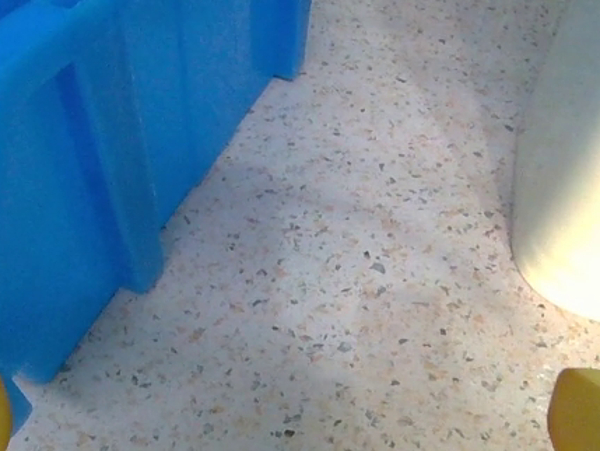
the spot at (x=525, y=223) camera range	8.3 in
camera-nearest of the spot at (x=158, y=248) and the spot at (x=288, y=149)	the spot at (x=158, y=248)
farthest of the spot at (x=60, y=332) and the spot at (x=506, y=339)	the spot at (x=506, y=339)
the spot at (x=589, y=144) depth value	6.6 in
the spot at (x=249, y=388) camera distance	6.9 in
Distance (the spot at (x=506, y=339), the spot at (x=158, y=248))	4.9 in
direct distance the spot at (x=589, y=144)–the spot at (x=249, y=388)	5.0 in
